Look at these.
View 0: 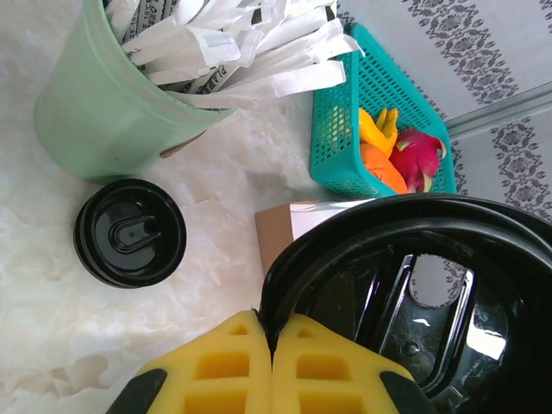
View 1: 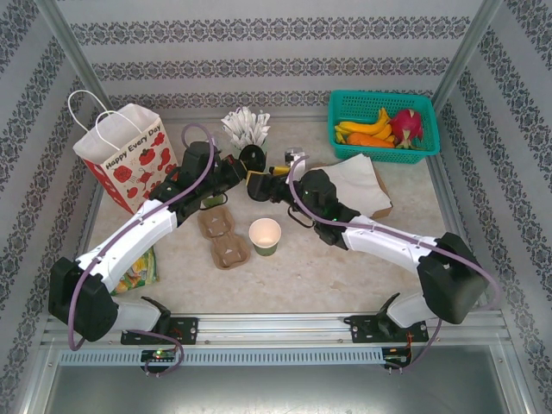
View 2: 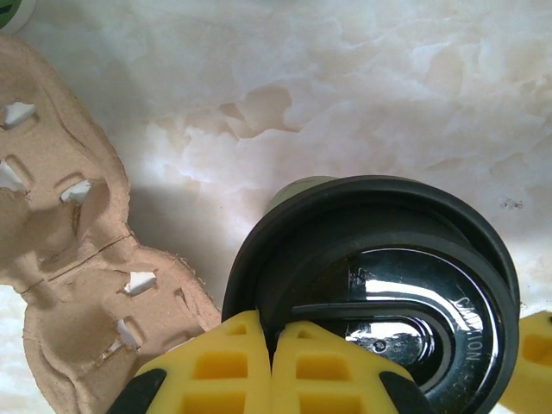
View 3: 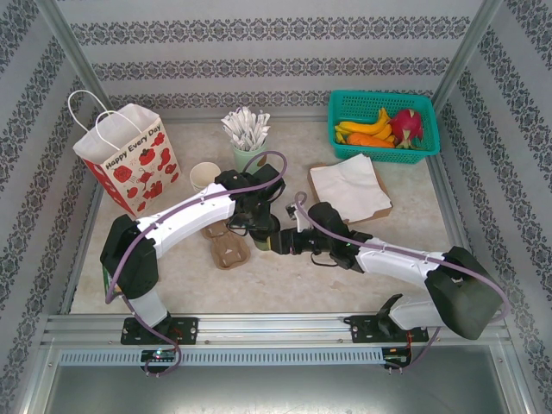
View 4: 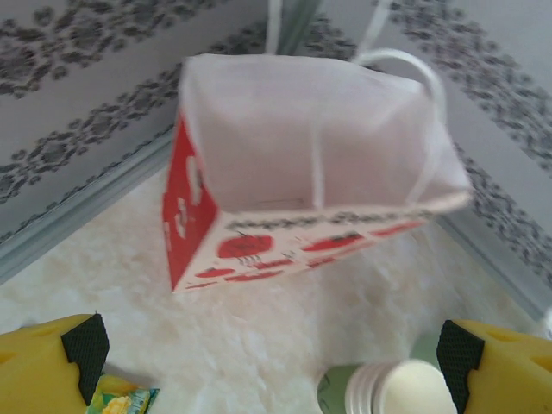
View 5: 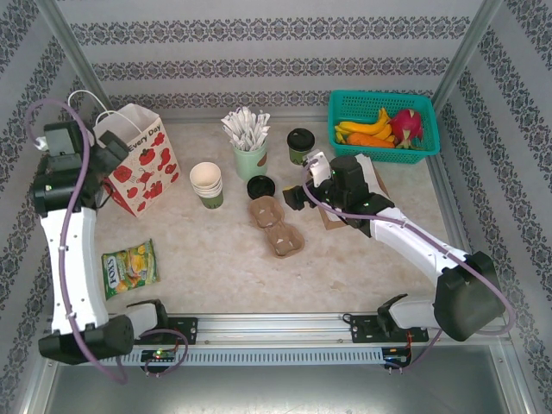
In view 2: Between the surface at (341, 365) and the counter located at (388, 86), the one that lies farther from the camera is the counter located at (388, 86).
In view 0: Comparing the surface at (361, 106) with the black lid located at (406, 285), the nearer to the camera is the black lid located at (406, 285).
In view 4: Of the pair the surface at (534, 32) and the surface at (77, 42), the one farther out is the surface at (534, 32).
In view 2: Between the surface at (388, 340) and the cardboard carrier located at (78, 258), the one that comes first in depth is the surface at (388, 340).
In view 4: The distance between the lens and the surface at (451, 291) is 56.5cm.
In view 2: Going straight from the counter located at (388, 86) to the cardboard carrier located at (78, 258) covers 18.5cm.
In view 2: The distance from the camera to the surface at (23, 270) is 17.1cm.
